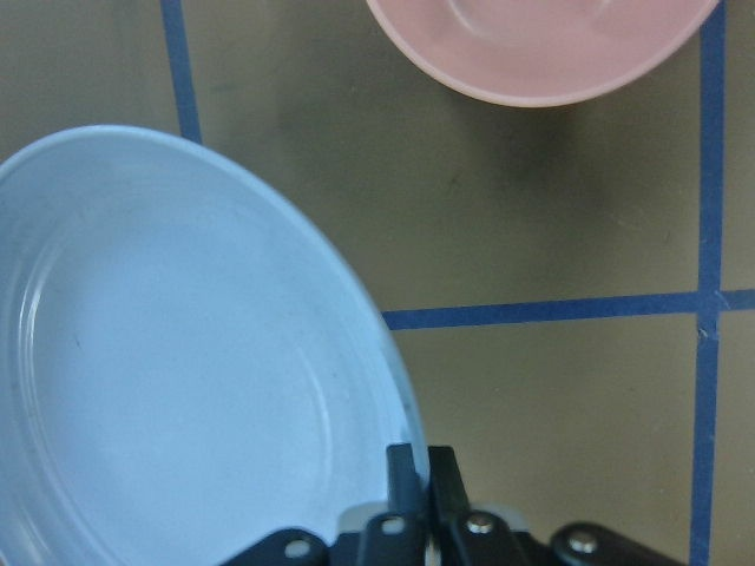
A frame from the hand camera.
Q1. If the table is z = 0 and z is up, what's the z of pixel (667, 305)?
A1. 0 mm

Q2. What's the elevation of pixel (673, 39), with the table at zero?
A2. 53 mm

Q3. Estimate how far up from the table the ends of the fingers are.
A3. 118 mm

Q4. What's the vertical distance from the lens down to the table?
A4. 263 mm

